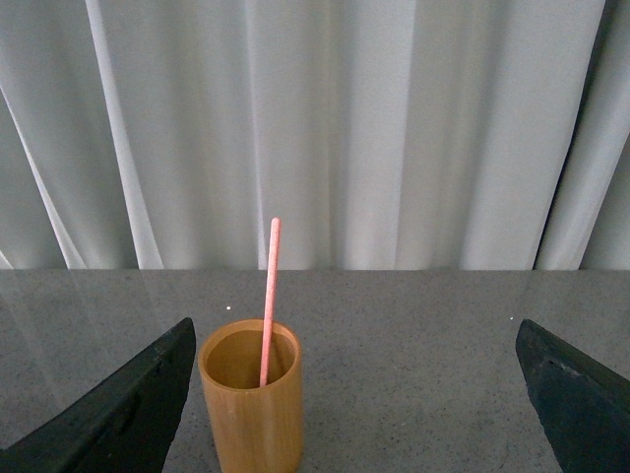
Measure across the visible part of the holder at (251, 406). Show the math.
Physical size ~ 7.4 cm
Edge pixels: (206, 398), (301, 395)
Size in the image = sqrt((301 - 206)**2 + (398 - 395)**2) = 95 px
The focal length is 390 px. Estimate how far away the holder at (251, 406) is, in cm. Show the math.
Depth = focal length * physical size / size in the image = 390 * 7.4 / 95 = 30.4 cm
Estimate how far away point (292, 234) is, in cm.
61.2
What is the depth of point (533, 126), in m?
0.518
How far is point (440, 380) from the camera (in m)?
0.441
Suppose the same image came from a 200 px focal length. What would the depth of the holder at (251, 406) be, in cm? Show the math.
Depth = focal length * physical size / size in the image = 200 * 7.4 / 95 = 15.6 cm
